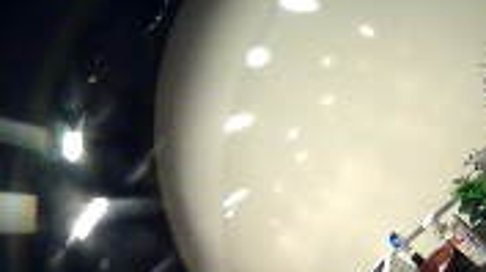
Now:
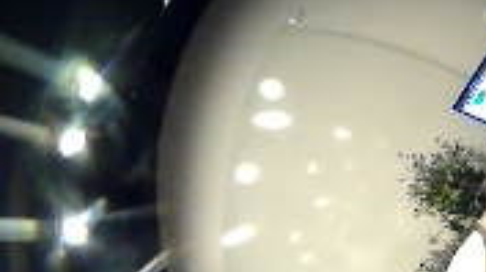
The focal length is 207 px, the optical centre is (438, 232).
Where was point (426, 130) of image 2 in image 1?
out of view
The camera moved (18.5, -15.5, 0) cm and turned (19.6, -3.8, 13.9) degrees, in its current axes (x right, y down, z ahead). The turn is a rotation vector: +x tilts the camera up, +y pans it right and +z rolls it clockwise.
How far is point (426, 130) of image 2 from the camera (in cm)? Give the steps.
In image 1: out of view, so can't triangulate
Depth by eye ≈ 67.7 cm
